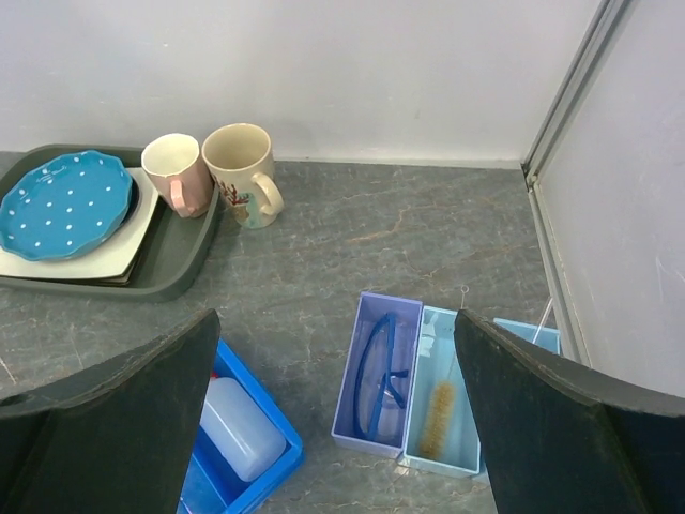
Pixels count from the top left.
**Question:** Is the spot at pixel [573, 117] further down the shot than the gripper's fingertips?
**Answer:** No.

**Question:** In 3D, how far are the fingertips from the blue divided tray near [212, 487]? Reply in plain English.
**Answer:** Close to 41.0 centimeters.

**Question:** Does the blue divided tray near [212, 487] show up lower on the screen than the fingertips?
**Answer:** Yes.

